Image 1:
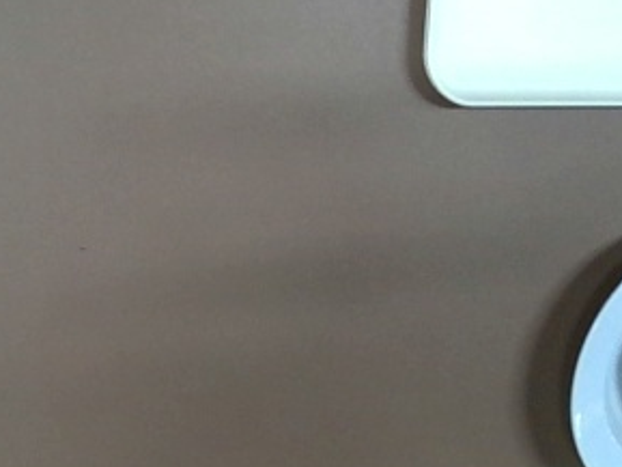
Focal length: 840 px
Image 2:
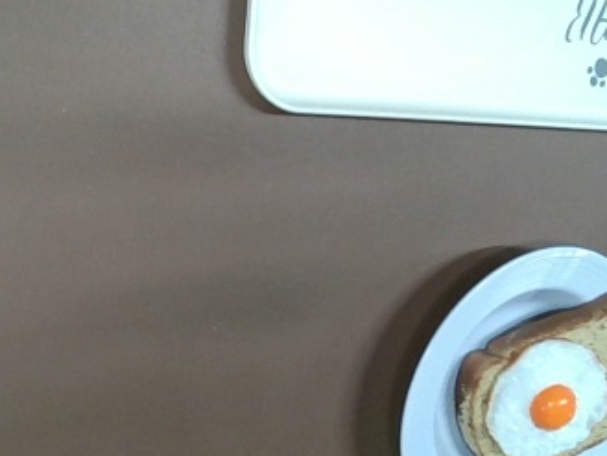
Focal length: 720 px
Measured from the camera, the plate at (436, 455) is 0.50 m away.
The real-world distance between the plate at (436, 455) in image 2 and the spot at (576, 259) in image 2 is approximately 0.16 m.
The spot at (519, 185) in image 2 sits 0.51 m from the camera.
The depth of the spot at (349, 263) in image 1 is 0.55 m.
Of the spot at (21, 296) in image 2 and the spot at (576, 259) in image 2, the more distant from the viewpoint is the spot at (576, 259) in image 2.
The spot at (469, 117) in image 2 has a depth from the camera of 0.47 m.
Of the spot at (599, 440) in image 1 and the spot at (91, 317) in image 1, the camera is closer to the spot at (91, 317) in image 1.
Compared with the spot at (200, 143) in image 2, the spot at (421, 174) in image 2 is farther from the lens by 0.08 m.
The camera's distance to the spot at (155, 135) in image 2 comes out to 0.38 m.
